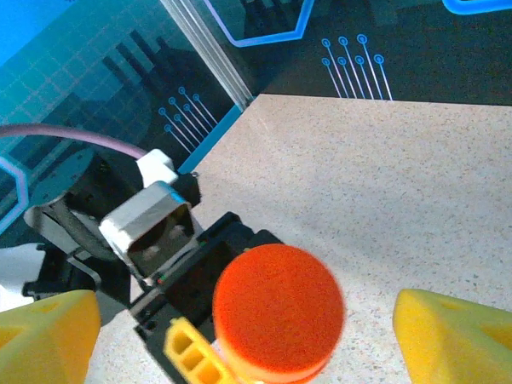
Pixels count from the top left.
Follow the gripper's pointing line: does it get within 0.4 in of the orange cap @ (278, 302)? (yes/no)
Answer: No
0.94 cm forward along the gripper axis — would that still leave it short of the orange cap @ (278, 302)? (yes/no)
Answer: Yes
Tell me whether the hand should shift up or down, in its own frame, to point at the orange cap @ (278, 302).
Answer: Down
